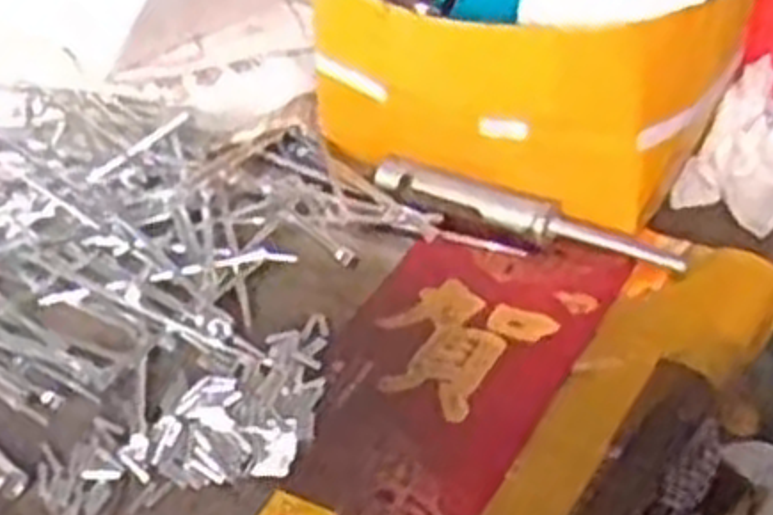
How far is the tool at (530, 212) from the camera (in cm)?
51.7
